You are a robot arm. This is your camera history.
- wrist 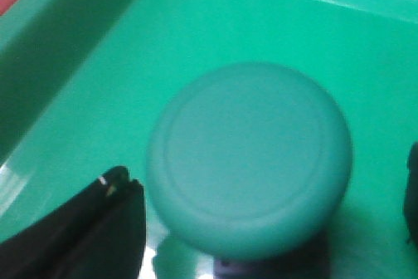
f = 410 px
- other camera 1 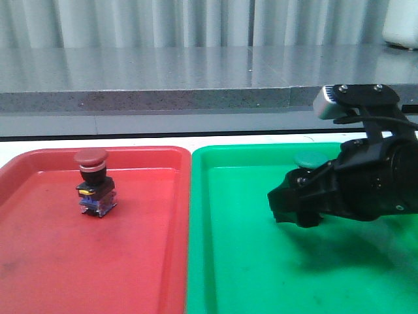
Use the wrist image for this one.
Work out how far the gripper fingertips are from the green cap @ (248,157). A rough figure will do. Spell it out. Two inches
